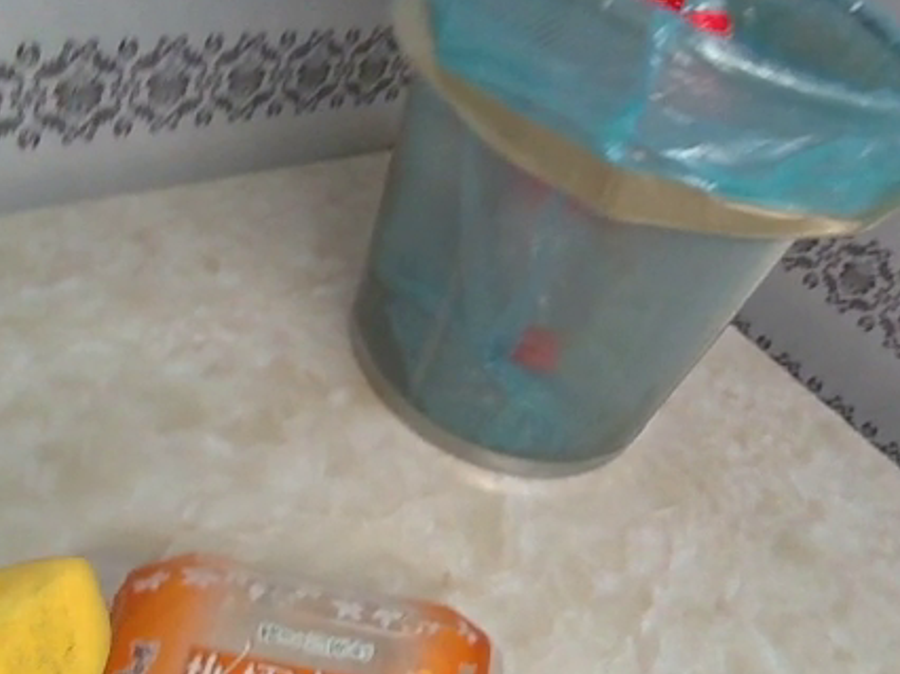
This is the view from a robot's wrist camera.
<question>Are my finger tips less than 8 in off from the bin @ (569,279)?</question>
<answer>no</answer>
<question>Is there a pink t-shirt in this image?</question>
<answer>no</answer>
